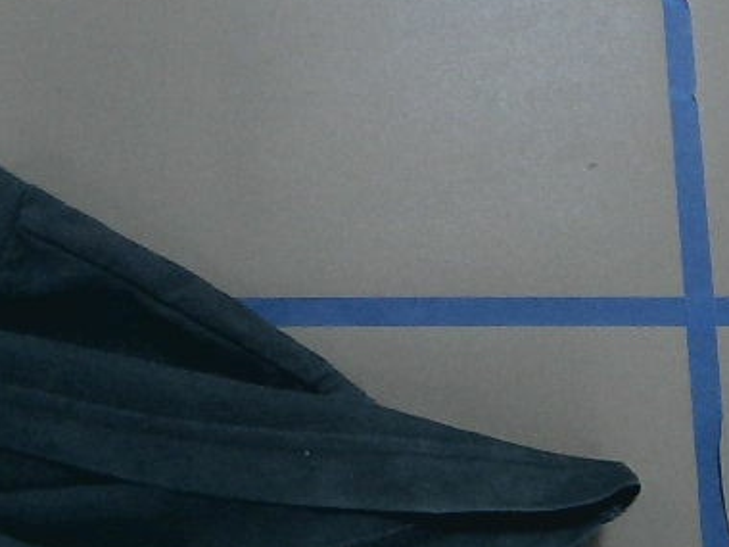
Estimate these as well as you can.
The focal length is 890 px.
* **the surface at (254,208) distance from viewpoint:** 12.1 inches
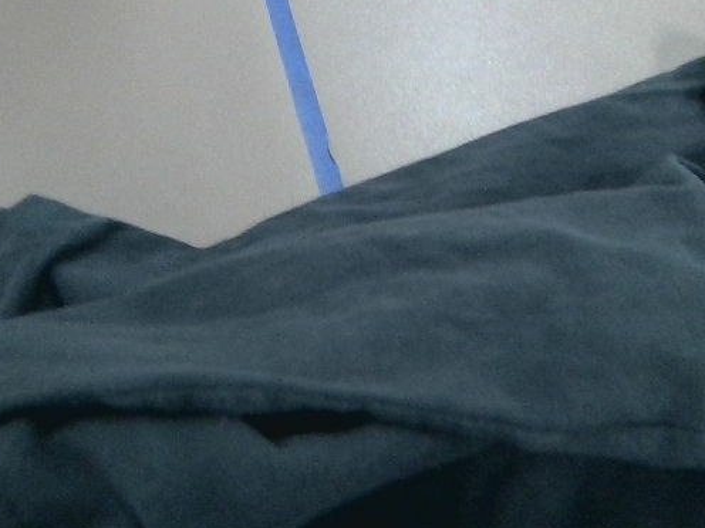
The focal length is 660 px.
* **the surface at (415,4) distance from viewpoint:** 11.7 inches
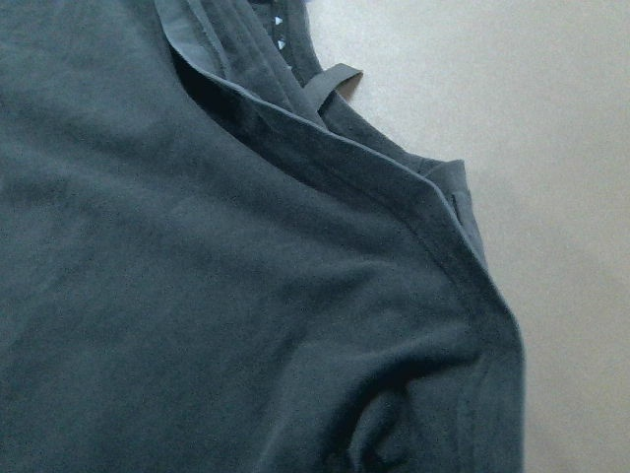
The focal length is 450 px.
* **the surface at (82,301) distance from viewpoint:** 8.9 inches
